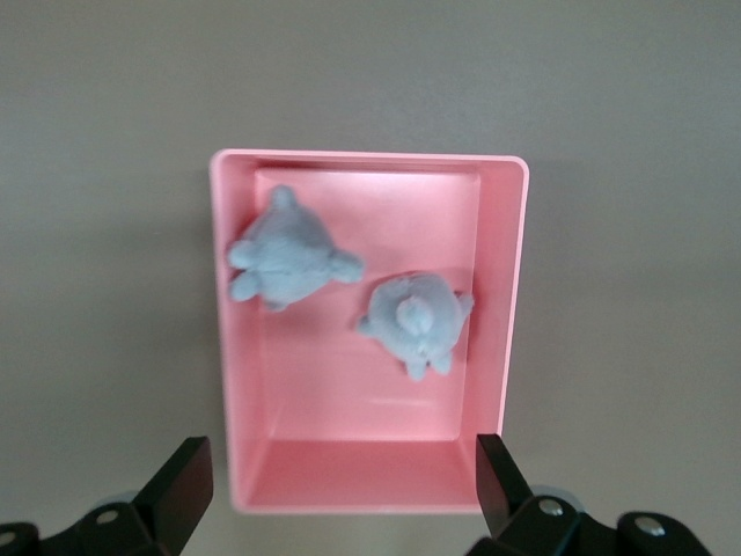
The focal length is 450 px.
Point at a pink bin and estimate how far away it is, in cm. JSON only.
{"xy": [330, 388], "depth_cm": 48.8}
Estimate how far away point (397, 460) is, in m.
0.47
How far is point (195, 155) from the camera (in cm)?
42.4
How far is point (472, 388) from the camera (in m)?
0.46
